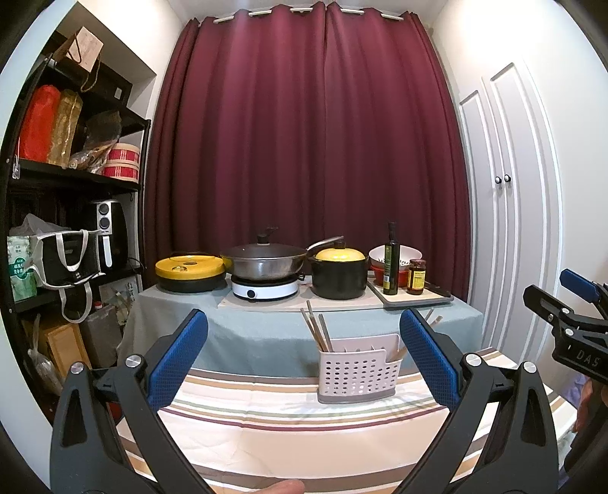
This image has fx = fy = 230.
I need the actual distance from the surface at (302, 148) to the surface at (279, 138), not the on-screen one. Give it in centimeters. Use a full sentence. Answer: The surface at (279, 138) lies at a distance from the surface at (302, 148) of about 13.5 centimetres.
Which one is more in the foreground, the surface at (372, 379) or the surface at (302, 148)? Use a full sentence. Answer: Between the surface at (372, 379) and the surface at (302, 148), the one more in the foreground is the surface at (372, 379).
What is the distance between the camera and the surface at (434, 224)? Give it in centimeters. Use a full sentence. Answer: Relative to the camera, the surface at (434, 224) sits at a depth of 113.2 centimetres.
